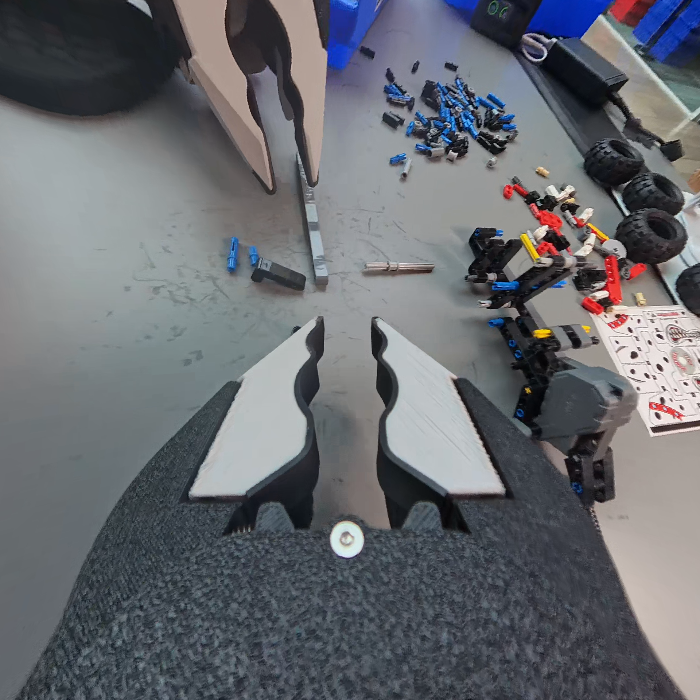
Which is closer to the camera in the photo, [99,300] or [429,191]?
[99,300]

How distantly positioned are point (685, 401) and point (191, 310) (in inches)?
14.41

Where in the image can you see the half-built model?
(530,333)

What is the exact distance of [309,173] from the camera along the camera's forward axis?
0.588 feet

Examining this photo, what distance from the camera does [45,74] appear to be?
0.592 ft

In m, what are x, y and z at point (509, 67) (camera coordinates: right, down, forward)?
(0.216, -0.381, 0.397)

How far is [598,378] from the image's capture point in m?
0.149

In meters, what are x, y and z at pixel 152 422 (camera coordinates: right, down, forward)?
(-0.094, 0.035, 0.140)

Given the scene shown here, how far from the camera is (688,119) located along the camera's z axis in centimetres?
257.3

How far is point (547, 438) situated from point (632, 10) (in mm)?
5696

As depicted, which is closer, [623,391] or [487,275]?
[623,391]

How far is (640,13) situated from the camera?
3.266 metres

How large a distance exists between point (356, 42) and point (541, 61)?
1.046 feet

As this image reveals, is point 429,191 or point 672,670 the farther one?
point 429,191

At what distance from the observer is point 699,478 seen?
8.12 inches

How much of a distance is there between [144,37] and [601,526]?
0.450 meters

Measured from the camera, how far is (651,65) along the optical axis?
116.92 inches

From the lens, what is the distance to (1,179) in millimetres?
167
